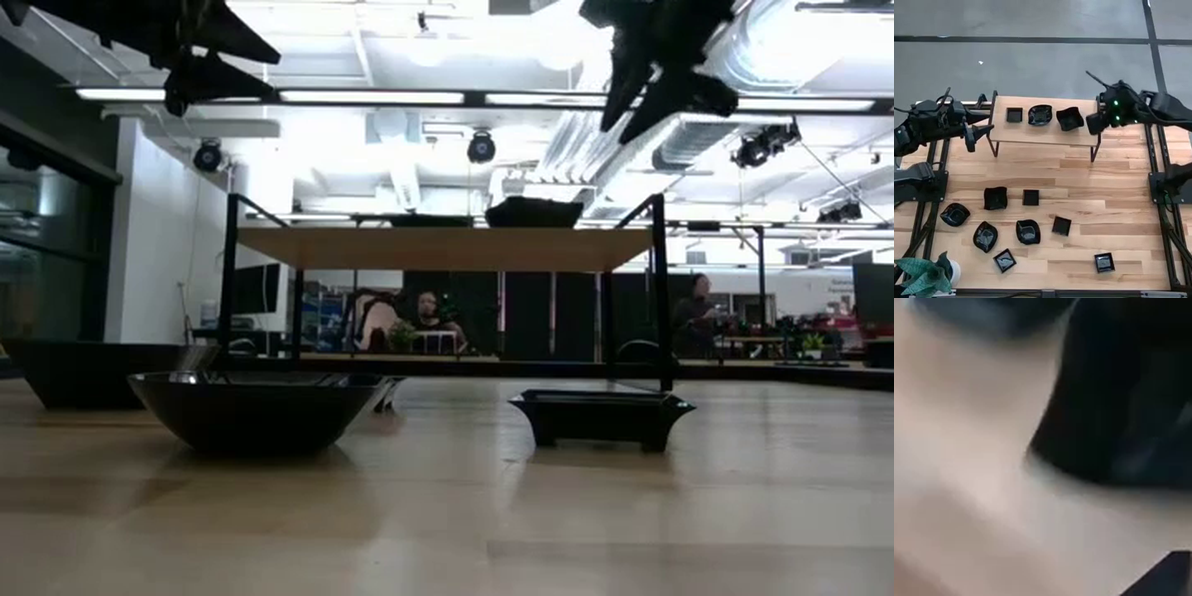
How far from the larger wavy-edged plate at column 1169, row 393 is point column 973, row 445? 10.1 centimetres or so.
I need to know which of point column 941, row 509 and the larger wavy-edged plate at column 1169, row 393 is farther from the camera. Point column 941, row 509 is the farther one.
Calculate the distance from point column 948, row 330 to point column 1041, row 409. Approximately 7.3 centimetres.
